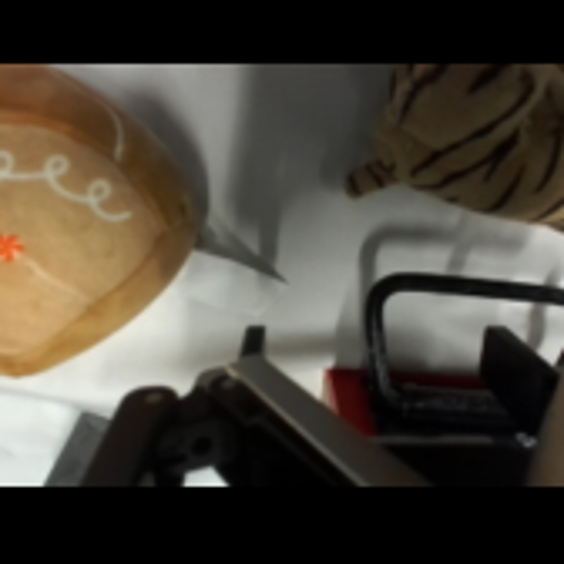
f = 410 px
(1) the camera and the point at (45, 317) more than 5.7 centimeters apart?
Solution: yes
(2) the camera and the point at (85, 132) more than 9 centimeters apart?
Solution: yes
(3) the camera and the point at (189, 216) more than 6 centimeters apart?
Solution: yes
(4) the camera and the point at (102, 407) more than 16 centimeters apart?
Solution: yes
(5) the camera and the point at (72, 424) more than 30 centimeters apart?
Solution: no
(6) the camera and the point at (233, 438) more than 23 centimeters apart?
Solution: no
